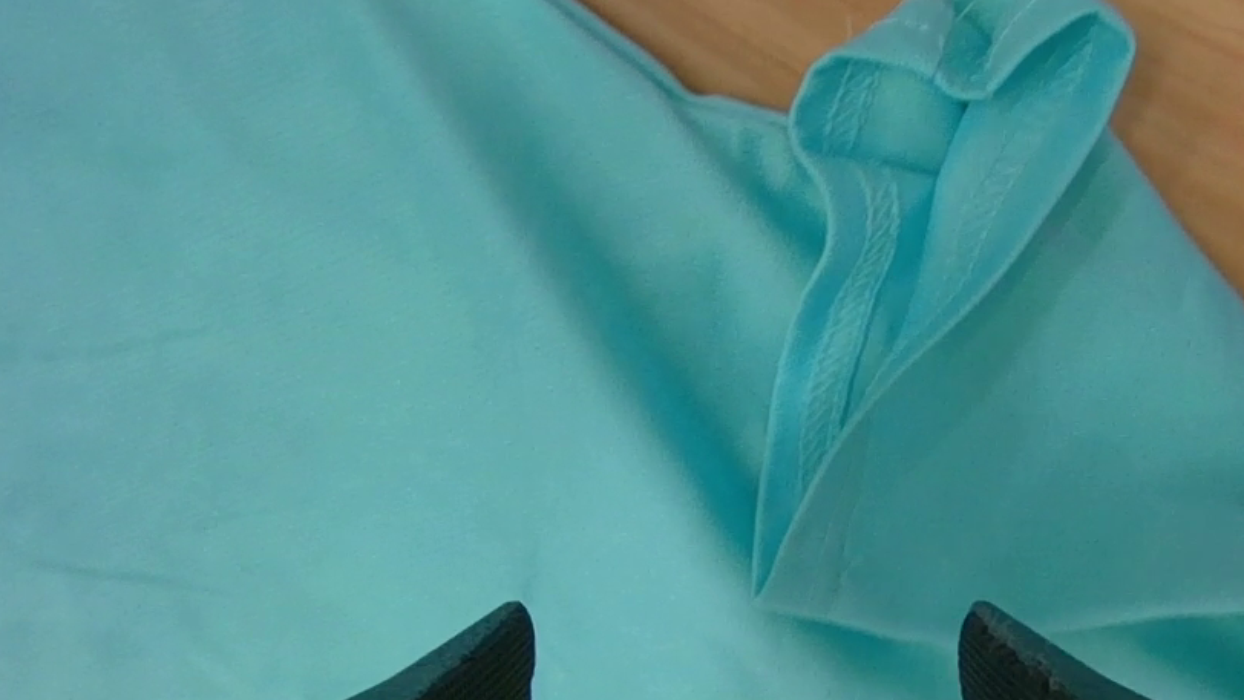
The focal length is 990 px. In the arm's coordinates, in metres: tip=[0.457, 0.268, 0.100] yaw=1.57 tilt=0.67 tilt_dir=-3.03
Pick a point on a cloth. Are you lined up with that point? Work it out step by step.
Cloth: at (342, 325)
Going straight down, the gripper lands at: (783, 505)
Offset right in the image ≈ -0.102 m
Offset up in the image ≈ 0.039 m
Image right, in the arm's axes = (cos(yaw), sin(yaw)) = (cos(1.57), sin(1.57)) = (0.001, 1.000)
Image up, in the arm's axes = (-sin(yaw), cos(yaw)) = (-1.000, 0.001)
Move = offset right * image right + offset up * image up = -0.102 * (0.001, 1.000) + 0.039 * (-1.000, 0.001) = (-0.039, -0.102) m
Goal = tip + move = (0.457, 0.268) + (-0.039, -0.102) = (0.418, 0.166) m
Length of the move = sqrt((-0.039)^2 + (-0.102)^2) = 0.109 m
Lined up (within 0.02 m)? 0.109 >= 0.02, so no
